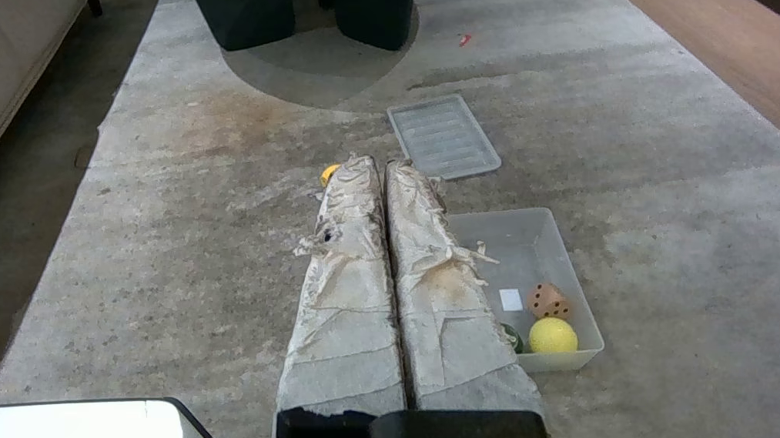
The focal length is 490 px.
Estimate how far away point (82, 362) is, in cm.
83.7
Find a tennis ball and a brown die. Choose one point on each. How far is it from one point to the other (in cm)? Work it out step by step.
Tennis ball: at (553, 338), depth ~ 70.8 cm
Brown die: at (549, 303), depth ~ 74.7 cm
Offset in the image plane ~ 4.4 cm
Depth offset = 74.7 - 70.8 = 3.9 cm
Total distance = sqrt(offset in the image plane**2 + depth offset**2) = sqrt(4.4**2 + 3.9**2) = 5.9 cm
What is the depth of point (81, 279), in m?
0.96
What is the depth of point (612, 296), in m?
0.81
